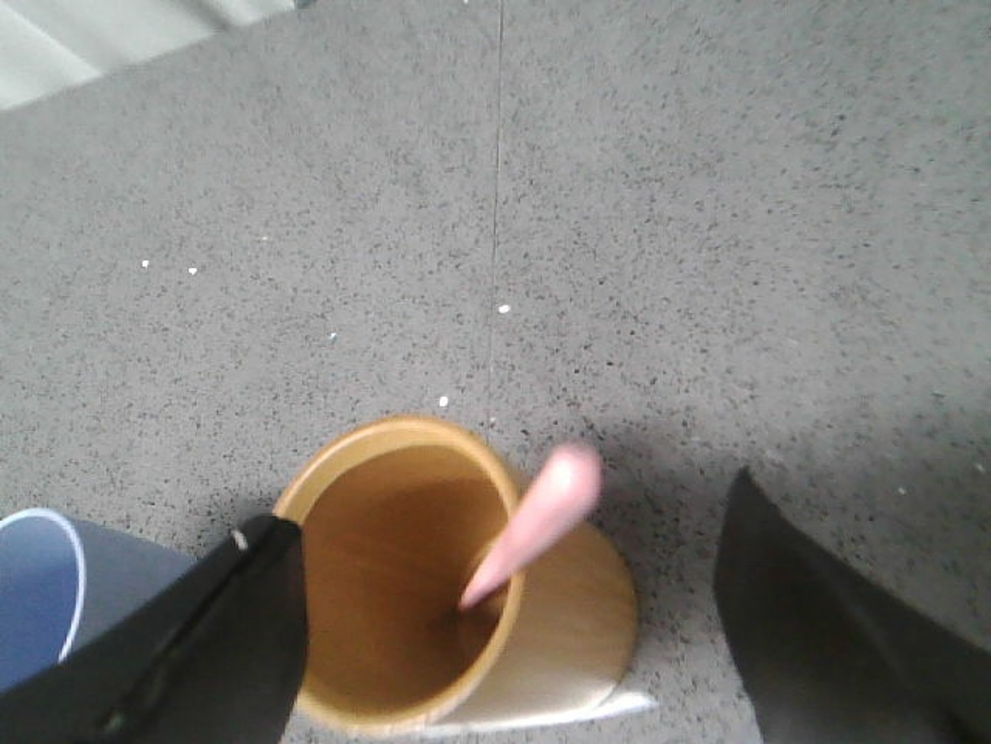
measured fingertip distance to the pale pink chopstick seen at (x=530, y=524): 2.0 cm
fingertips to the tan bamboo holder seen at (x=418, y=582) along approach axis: 13.6 cm
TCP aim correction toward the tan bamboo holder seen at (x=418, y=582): 3.1 cm left, then 10.7 cm down
